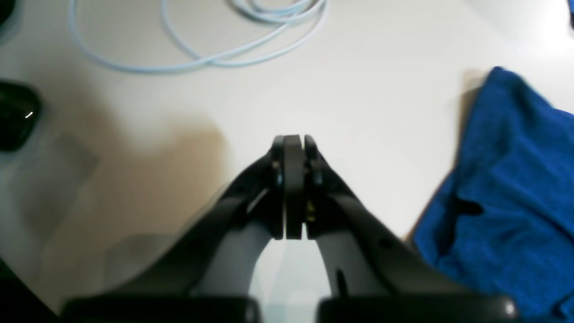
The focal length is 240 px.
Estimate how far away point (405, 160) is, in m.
0.19
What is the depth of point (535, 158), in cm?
18.6
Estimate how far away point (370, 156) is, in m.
0.20
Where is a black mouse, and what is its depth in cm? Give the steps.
Pixel: (20, 104)
Endpoints: (20, 85), (20, 147)
Apparent size = 147 - 85 = 62 px
True size ≈ 5.2 cm
Depth = focal length × true size / apparent size = 240 × 5.2 / 62 = 20.1 cm
